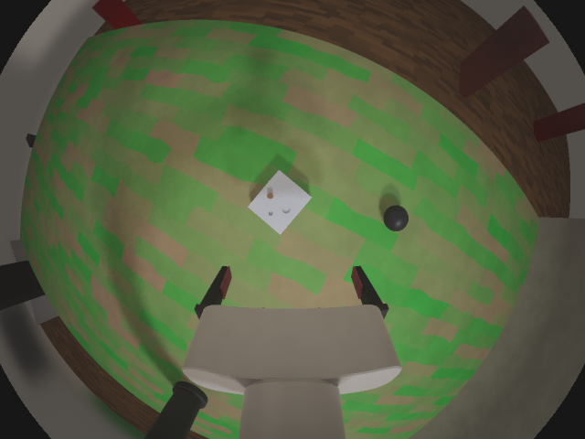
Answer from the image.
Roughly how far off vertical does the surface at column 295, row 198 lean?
90 degrees

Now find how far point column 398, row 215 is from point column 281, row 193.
17 centimeters

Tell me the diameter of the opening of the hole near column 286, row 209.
1 centimeter

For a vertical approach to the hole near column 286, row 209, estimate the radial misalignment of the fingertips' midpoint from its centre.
6 centimeters

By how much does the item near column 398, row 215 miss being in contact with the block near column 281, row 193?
11 centimeters

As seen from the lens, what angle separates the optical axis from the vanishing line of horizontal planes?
88 degrees

